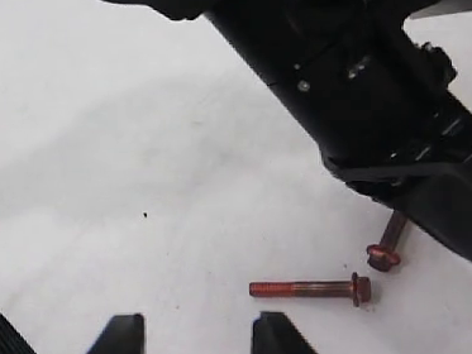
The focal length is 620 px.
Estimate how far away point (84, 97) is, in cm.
51.1
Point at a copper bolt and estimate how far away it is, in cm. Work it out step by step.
Pixel: (356, 290)
Endpoints: (249, 290), (371, 290)
Apparent size = 371 - 249 = 122 px
Actual size: about 7.3 cm
Distance = focal length * actual size / apparent size = 620 * 7.3 / 122 = 37.1 cm
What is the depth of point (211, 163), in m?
0.45
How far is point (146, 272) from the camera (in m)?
0.42
